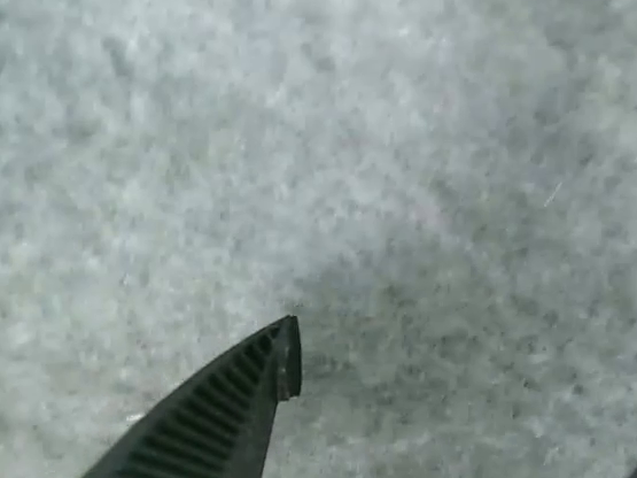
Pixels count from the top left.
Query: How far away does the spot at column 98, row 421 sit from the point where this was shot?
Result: 13.1 centimeters
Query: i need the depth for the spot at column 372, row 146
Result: 13.8 centimeters
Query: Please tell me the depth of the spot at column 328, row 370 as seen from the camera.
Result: 13.8 centimeters
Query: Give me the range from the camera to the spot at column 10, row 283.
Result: 12.9 centimeters
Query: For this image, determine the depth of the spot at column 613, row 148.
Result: 14.5 centimeters
